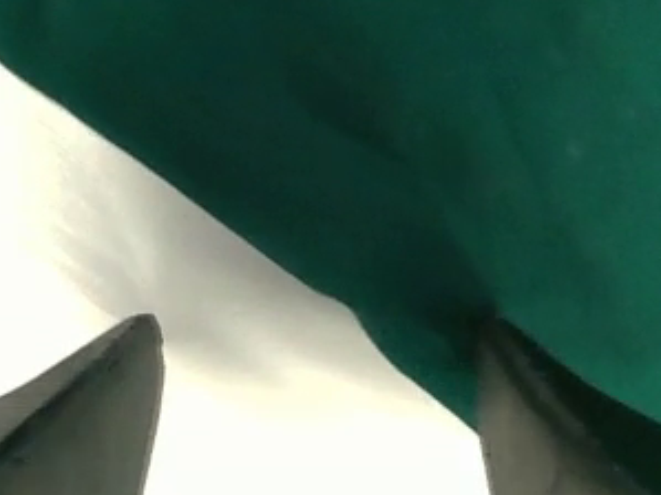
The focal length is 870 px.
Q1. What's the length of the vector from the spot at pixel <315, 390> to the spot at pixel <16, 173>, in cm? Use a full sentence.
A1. The vector from the spot at pixel <315, 390> to the spot at pixel <16, 173> has a length of 6.5 cm.

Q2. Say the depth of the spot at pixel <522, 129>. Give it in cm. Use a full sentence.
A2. The scene depth at the spot at pixel <522, 129> is 13.5 cm.

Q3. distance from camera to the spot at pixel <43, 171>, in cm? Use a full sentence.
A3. The depth of the spot at pixel <43, 171> is 14.3 cm.

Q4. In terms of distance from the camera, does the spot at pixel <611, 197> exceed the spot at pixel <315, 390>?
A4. Nope

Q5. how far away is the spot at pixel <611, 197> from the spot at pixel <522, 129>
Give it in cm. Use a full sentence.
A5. The vector from the spot at pixel <522, 129> to the spot at pixel <611, 197> has a length of 1.9 cm.

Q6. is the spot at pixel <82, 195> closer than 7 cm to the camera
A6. Nope

